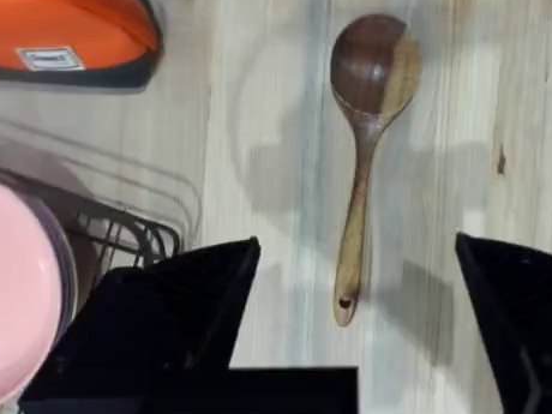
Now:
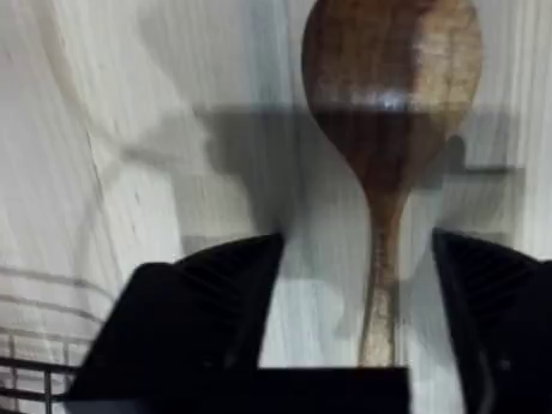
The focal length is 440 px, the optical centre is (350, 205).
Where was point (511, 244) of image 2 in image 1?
[440, 182]
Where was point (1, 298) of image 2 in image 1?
[129, 182]
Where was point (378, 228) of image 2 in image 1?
[361, 162]
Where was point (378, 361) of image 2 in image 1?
[352, 255]
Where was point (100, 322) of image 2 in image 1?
[182, 206]
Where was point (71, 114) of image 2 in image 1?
[205, 77]
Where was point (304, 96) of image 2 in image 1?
[329, 81]
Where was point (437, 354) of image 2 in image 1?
[391, 256]
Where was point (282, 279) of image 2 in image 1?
[300, 189]
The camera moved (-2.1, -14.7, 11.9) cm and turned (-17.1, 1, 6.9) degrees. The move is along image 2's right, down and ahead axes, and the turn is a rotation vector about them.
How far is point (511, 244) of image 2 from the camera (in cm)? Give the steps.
Same point in image 1: (440, 182)
Lens distortion: small
Without the rotation = (440, 182) rotated by (17.1, -1, -6.9) degrees = (426, 33)
Disparity in y = 33 - 244 = -211 px
Pixels from centre = 33 - 205 = -172 px
Depth = (focal length · move down - pixels from centre · move ahead) / disparity = (440 · (-14.7) - (-172) · 11.9) / (-211) = (-6468 - (-2046.8)) / (-211) = -4421.2 / (-211) = 21.0 cm
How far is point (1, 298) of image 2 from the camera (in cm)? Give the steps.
Same point in image 1: (129, 182)
Lens distortion: small
Without the rotation = (129, 182) rotated by (17.1, -1, -6.9) degrees = (98, 74)
Disparity in y = 74 - 298 = -224 px
Pixels from centre = 74 - 205 = -131 px
Depth = (focal length · move down - pixels from centre · move ahead) / disparity = (440 · (-14.7) - (-131) · 11.9) / (-224) = (-6468 - (-1558.9)) / (-224) = -4909.1 / (-224) = 21.9 cm
